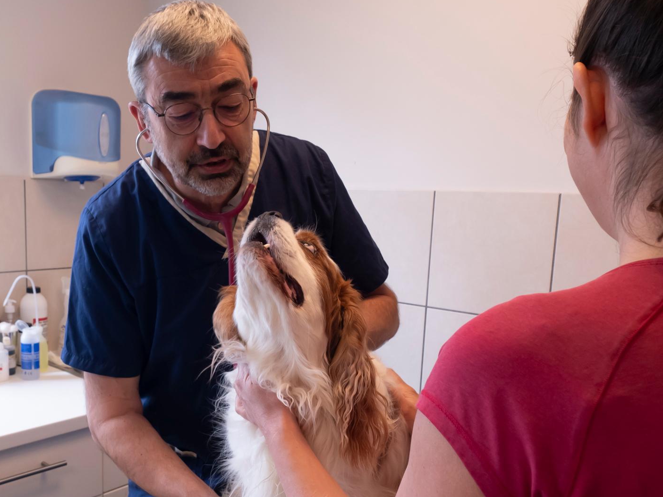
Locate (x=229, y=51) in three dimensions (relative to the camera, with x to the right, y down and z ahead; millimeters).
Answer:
(-196, -380, 1302)

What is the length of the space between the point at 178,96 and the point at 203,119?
0.20 ft

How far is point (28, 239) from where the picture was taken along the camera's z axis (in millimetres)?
2713

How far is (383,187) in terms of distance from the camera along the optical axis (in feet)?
7.43

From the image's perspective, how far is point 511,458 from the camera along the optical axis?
46 centimetres

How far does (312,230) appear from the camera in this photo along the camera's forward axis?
1457 millimetres

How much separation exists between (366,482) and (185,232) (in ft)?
2.16

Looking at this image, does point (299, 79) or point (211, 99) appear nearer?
point (211, 99)

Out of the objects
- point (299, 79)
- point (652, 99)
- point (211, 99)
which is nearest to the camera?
point (652, 99)

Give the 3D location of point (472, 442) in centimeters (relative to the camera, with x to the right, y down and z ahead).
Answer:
(11, 15, 47)

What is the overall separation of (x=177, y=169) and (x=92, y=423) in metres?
0.58

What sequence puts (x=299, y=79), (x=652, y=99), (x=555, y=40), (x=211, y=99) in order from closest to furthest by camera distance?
(x=652, y=99)
(x=211, y=99)
(x=555, y=40)
(x=299, y=79)

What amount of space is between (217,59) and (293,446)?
773mm

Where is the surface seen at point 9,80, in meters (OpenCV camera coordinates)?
(-1.26, -0.65, 2.65)

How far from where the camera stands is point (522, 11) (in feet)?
6.31

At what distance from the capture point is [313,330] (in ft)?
3.68

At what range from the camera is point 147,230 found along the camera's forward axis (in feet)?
4.62

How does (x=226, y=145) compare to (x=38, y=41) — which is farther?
(x=38, y=41)

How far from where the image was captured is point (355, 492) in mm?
1103

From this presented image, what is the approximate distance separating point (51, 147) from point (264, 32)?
3.21 feet

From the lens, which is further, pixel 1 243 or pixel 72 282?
pixel 1 243

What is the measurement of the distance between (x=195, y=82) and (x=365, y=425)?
0.72 metres

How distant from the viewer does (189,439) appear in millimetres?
1478
